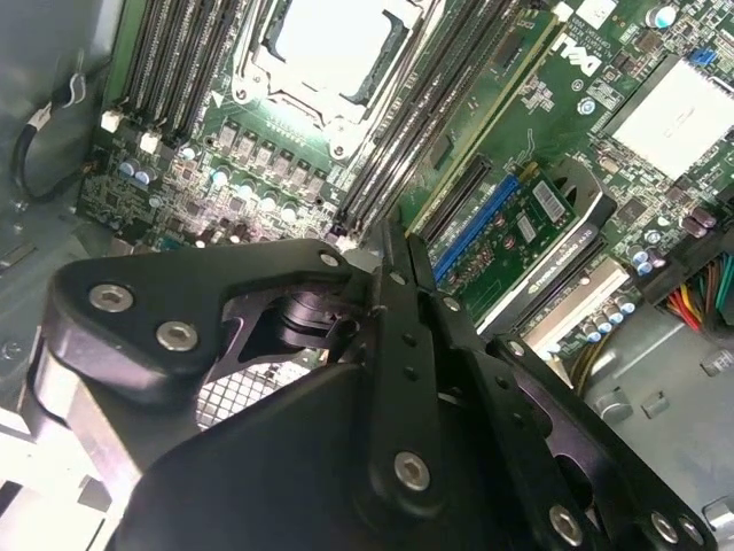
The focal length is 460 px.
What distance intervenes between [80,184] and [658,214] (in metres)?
0.33

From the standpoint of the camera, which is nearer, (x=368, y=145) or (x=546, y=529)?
(x=546, y=529)

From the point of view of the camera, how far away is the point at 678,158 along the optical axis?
0.719 ft

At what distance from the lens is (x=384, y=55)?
8.20 inches

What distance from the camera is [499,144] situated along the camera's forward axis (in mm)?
233

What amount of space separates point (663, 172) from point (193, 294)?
0.24 m

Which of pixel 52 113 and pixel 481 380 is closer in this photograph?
pixel 481 380

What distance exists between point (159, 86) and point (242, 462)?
21.9cm

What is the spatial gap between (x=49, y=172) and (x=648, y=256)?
320 millimetres

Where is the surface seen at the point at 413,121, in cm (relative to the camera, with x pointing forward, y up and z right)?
(22.8, 7.6, 2.4)

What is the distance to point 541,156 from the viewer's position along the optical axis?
0.771 feet

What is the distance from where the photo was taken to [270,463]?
0.06 metres

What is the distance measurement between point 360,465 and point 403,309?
5.5 cm

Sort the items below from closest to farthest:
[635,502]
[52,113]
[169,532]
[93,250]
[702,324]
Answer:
1. [169,532]
2. [635,502]
3. [52,113]
4. [702,324]
5. [93,250]

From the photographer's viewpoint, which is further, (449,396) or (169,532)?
(449,396)

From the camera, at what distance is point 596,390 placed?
0.934 ft

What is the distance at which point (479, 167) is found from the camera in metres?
0.23

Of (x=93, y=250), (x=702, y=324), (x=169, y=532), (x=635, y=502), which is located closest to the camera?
(x=169, y=532)

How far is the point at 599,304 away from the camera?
10.41 inches

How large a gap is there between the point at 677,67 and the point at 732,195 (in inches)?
3.14

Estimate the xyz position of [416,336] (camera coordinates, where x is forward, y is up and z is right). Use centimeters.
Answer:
(9.8, -1.4, 1.1)

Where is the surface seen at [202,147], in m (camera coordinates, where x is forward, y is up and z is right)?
(0.244, 0.067, -0.088)

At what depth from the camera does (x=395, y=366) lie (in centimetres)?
8.4
